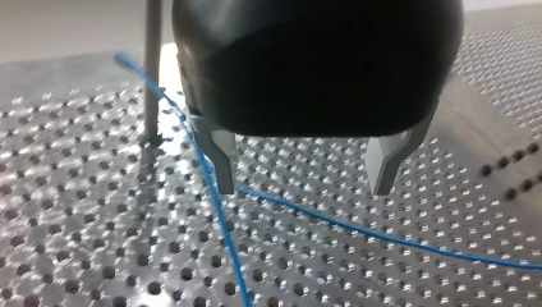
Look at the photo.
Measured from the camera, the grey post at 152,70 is 0.265 m away.
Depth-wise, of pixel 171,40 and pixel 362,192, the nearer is pixel 362,192.
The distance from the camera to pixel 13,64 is 0.323 m.
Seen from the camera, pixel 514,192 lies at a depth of 0.365 m.
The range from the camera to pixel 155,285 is 0.232 m.
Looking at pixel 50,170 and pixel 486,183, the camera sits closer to pixel 50,170.
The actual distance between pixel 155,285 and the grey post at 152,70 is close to 0.141 m.
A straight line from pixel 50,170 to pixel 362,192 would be 0.232 m long.
